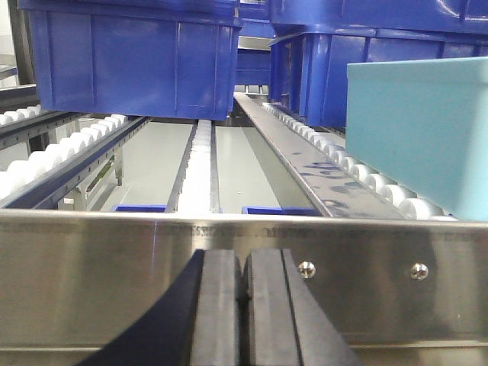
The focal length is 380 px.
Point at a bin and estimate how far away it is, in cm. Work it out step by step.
Pixel: (420, 129)
Edge pixels: (417, 60), (417, 194)
Span in pixels = 194 - 60 = 134 px
Real span ~ 10.3 cm
Distance = focal length * real span / span in pixels = 380 * 10.3 / 134 = 29.2 cm
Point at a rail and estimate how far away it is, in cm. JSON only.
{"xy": [114, 267], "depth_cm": 18.1}
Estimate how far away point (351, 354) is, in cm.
7.1
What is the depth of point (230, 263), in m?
0.101
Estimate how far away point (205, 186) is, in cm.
33.7
